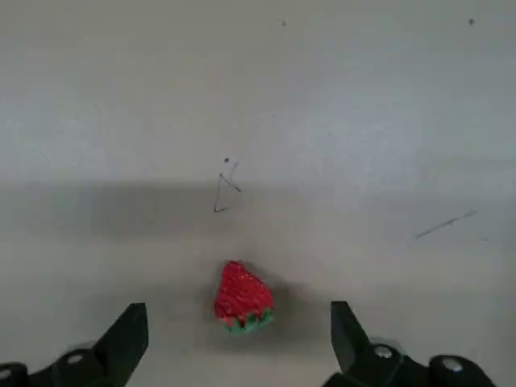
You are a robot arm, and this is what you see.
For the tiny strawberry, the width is 33 millimetres.
